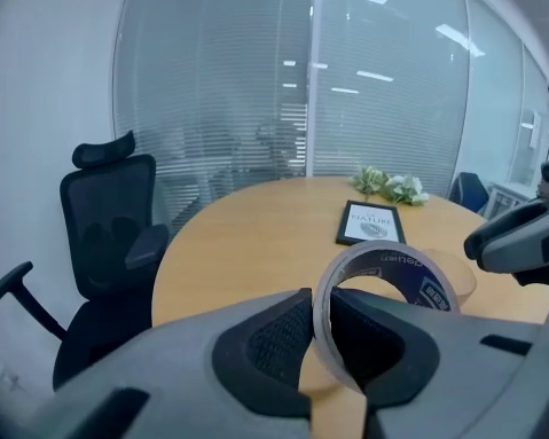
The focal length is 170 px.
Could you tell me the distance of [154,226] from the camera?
1.649ft

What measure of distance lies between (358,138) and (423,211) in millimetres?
510

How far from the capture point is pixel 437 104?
593 mm

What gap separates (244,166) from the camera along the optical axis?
85.4 cm

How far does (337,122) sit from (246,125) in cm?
43.7

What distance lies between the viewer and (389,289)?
8.85 inches

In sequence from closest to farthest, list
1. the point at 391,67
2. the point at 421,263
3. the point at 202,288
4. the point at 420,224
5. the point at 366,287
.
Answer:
the point at 421,263
the point at 366,287
the point at 202,288
the point at 420,224
the point at 391,67

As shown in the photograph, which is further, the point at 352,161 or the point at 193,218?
the point at 352,161

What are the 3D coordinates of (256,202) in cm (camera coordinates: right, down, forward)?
(-5.9, -5.4, 55.9)

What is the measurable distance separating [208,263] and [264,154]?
641 mm

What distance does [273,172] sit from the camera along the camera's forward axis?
86.2cm

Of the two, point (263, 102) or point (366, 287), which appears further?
point (263, 102)

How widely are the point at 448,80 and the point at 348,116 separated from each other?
0.755 m

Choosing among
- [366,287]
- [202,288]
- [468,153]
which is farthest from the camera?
[468,153]

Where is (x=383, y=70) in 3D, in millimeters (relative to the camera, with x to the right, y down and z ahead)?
(506, -749, 564)

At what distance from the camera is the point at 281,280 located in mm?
277

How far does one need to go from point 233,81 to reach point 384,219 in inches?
33.07

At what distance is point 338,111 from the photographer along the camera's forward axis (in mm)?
694

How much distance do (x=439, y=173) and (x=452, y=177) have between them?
5.94 inches

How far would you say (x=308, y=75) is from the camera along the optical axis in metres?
0.624

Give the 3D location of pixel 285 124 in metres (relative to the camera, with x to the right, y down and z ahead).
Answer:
(0.040, -0.448, 0.747)

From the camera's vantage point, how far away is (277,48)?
0.576 meters
